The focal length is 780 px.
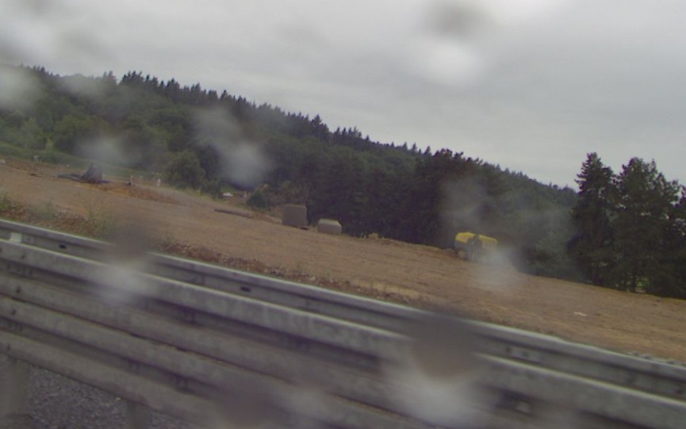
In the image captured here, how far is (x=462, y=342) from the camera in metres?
9.96

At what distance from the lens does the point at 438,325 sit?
10158 mm

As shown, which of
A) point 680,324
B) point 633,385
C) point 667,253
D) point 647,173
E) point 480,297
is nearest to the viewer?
point 633,385

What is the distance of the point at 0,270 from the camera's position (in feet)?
14.9

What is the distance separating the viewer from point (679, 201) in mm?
77741

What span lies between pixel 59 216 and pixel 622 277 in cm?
7204

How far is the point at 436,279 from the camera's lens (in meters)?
15.3

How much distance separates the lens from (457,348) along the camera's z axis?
975cm

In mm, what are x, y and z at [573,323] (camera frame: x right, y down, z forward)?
(3419, 1558, 12111)

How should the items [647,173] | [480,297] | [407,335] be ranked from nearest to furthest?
[407,335]
[480,297]
[647,173]

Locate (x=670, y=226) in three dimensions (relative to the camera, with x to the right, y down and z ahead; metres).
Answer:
(32.78, 1.04, 81.83)

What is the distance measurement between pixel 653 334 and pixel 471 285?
11.8 feet

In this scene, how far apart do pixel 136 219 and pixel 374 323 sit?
864cm

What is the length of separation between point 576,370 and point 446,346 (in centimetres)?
154

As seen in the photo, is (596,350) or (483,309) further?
(483,309)

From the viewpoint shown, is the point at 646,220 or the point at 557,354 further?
the point at 646,220

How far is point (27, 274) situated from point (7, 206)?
12554 mm

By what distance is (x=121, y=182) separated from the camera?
129ft

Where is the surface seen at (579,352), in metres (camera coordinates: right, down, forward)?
(2.71, 1.53, 9.38)

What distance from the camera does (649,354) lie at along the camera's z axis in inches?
398

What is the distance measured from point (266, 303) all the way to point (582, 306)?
21.9ft

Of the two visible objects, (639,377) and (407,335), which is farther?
(407,335)

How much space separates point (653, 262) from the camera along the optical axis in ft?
241
